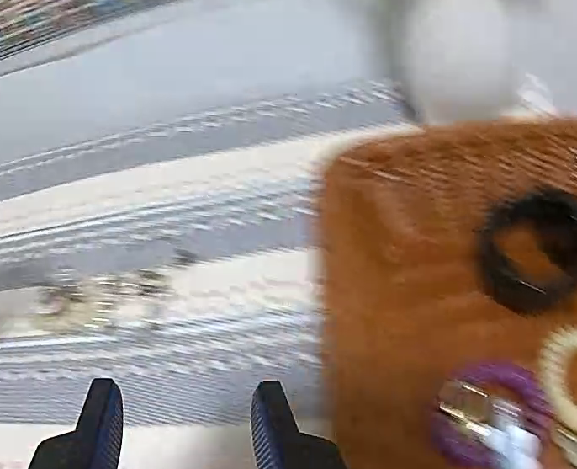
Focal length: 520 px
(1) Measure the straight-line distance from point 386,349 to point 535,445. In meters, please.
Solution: About 0.088 m
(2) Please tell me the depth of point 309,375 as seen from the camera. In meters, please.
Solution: About 0.277 m
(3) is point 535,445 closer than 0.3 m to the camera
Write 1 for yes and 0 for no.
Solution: 1
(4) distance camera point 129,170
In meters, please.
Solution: About 0.454 m
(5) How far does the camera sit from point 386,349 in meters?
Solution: About 0.247 m
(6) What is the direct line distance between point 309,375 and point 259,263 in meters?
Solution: About 0.096 m
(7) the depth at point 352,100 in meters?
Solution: About 0.452 m
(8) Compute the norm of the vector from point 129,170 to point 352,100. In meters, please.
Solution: About 0.211 m
